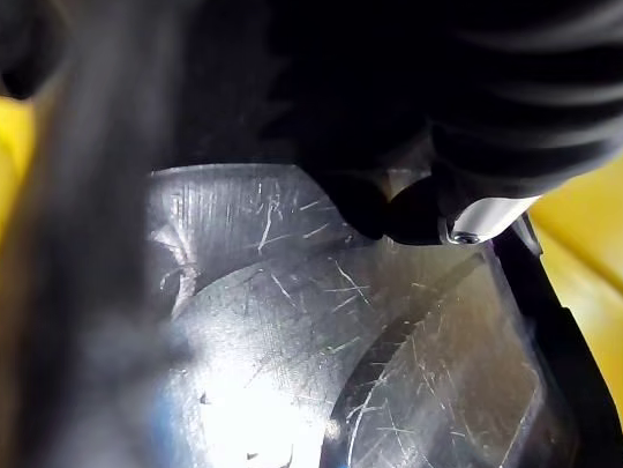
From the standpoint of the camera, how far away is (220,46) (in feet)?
0.296

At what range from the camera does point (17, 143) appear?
0.069m

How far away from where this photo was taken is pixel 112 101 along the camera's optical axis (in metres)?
0.080

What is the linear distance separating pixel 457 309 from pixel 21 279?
149mm

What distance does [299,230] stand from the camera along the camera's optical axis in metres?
0.111

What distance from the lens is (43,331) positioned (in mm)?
77

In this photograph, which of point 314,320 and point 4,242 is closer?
point 4,242

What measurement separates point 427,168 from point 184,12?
3.73 inches

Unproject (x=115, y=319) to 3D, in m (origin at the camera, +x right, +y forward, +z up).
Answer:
(-0.055, 0.097, -0.024)

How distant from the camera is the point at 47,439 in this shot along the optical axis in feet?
0.227

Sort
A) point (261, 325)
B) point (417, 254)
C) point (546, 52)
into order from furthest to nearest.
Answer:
point (417, 254) → point (261, 325) → point (546, 52)

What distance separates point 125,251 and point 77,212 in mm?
25

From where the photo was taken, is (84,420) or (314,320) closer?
(84,420)

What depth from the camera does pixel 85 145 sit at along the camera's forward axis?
0.073 m

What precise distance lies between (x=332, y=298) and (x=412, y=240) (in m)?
0.038

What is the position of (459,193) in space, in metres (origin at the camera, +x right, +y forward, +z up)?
(0.041, 0.099, 0.011)

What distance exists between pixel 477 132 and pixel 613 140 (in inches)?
1.07

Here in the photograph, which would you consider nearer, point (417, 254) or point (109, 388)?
point (109, 388)

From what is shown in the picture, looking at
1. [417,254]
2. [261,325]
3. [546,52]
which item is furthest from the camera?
[417,254]

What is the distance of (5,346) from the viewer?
7.4cm

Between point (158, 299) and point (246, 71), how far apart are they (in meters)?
0.070

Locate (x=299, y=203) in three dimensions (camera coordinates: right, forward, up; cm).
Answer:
(-0.4, 11.3, 0.9)

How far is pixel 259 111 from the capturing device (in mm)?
104
